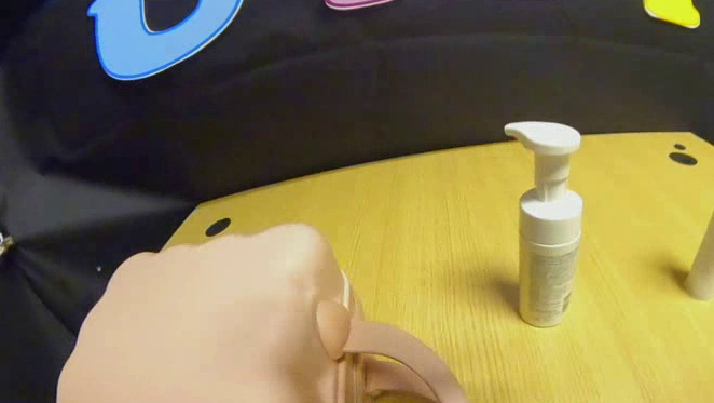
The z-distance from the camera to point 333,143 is 614 mm.
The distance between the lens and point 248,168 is 668 mm.
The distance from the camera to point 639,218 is 328 mm.
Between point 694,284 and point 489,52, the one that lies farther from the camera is point 489,52.
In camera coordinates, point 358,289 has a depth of 376 mm.
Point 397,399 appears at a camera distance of 233 mm.
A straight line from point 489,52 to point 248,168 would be 482 mm long.
